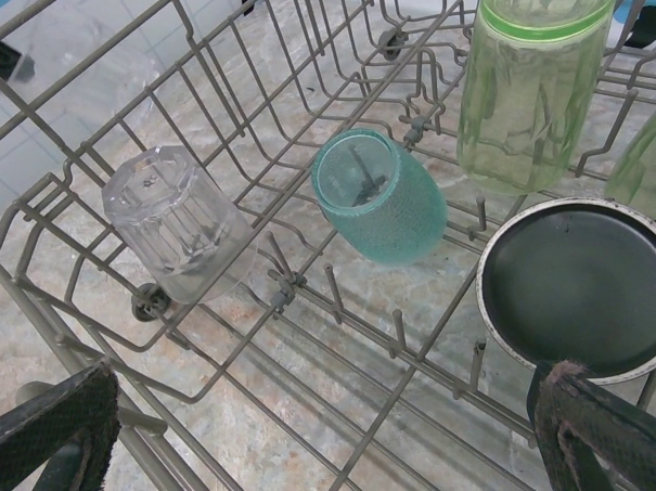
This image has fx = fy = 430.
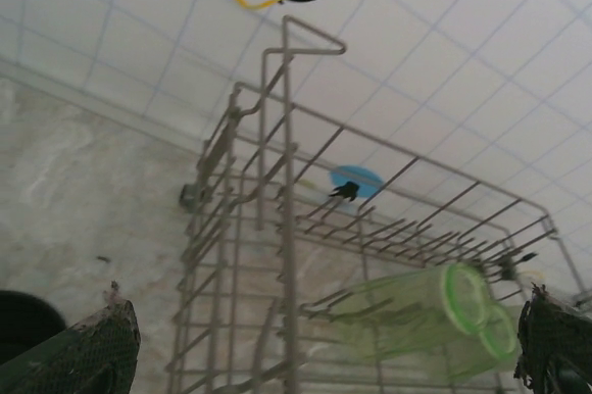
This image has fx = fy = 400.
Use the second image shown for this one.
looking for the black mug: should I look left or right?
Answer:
left
